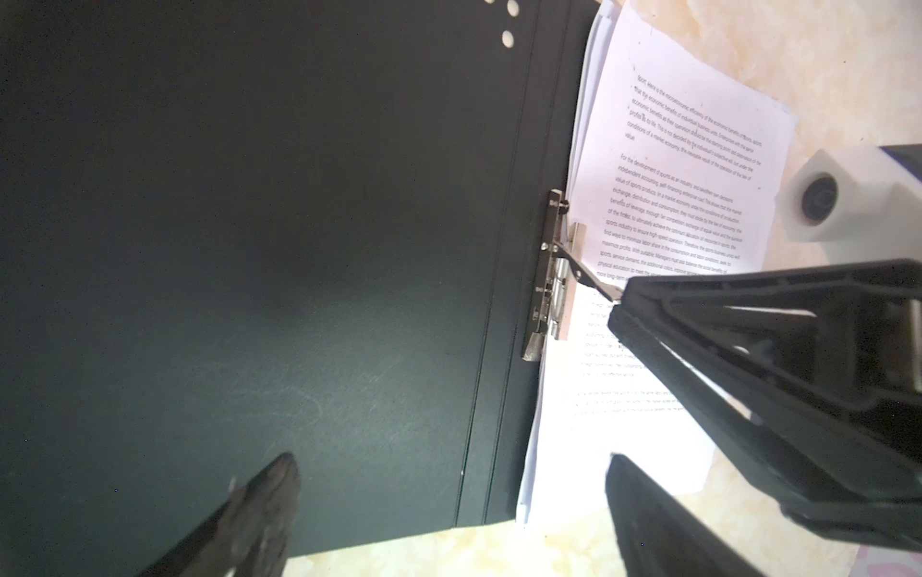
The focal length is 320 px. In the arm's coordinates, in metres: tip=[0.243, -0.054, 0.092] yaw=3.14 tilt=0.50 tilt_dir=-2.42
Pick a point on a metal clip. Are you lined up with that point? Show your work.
Metal clip: at (545, 279)
Where the gripper would land: (385, 370)
Error right in the picture ~ 0.097 m
Error up in the picture ~ 0.041 m
Picture right, in the arm's axes = (cos(yaw), sin(yaw)) = (cos(3.14), sin(3.14)) = (-1.000, 0.002)
Picture up, in the arm's axes = (-sin(yaw), cos(yaw)) = (-0.002, -1.000)
Move = error right * picture right + error up * picture up = 0.097 * (-1.000, 0.002) + 0.041 * (-0.002, -1.000) = (-0.097, -0.041) m
Target = tip + move = (0.243, -0.054) + (-0.097, -0.041) = (0.146, -0.095) m
Length of the move = sqrt((-0.097)**2 + (-0.041)**2) = 0.105 m
Lined up (within 0.02 m)? 0.105 >= 0.02, so no
